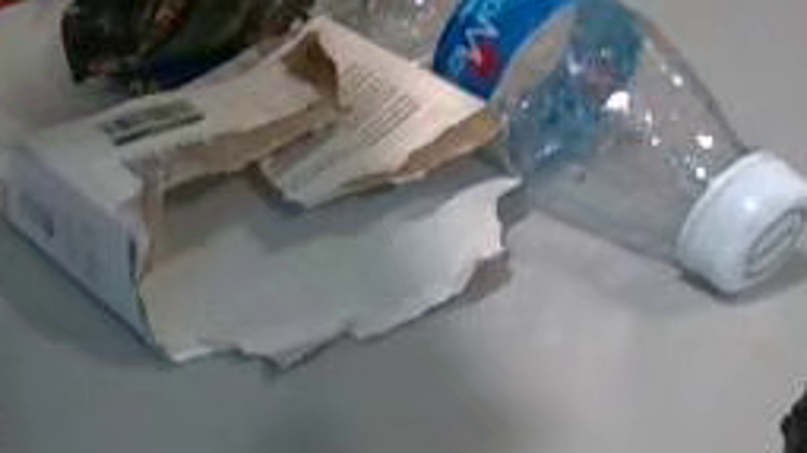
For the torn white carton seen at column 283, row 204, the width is 10.5 cm.
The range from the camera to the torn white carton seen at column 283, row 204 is 30.7 cm.
